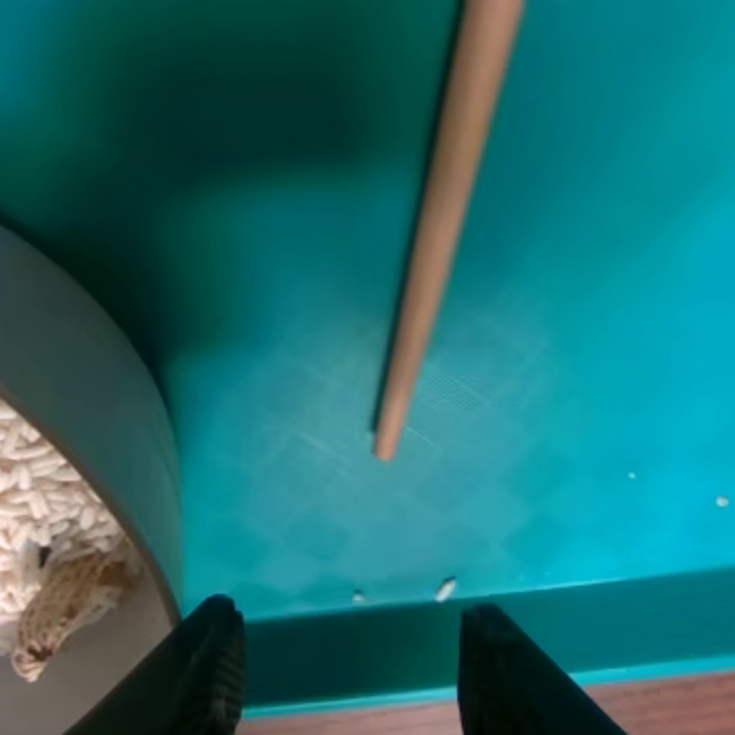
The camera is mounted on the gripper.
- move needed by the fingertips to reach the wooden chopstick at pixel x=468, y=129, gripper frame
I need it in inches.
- Right 0.7 inches; up 2.4 inches; forward 1.4 inches
